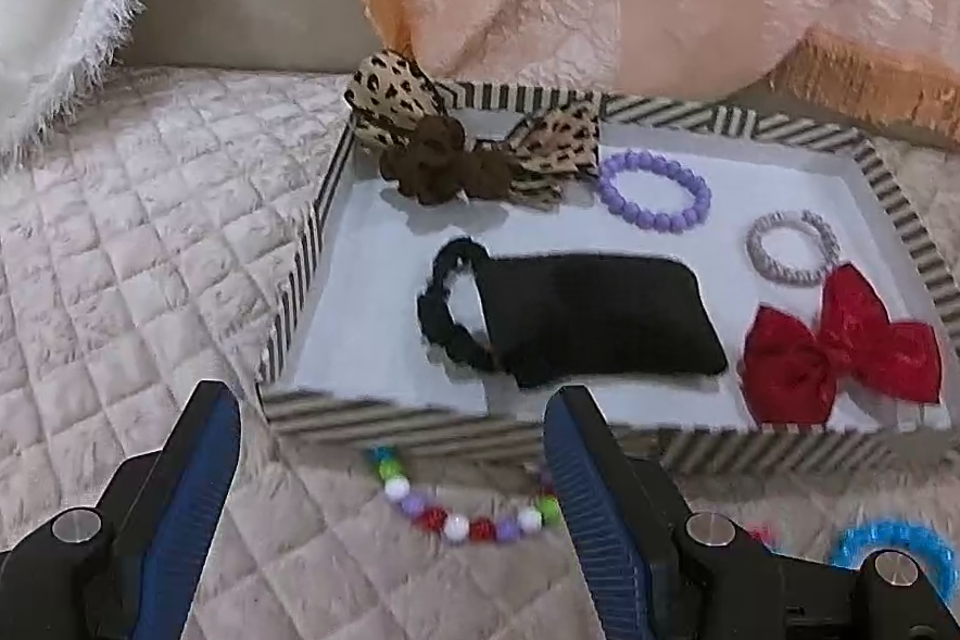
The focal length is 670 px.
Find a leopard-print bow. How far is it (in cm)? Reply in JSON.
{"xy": [400, 111], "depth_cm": 35.8}
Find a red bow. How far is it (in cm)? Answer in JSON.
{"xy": [792, 372], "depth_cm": 25.1}
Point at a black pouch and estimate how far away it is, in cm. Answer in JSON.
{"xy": [569, 312], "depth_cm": 25.4}
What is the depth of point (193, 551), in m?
0.086
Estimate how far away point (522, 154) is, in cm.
35.8
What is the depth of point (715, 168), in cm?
37.9
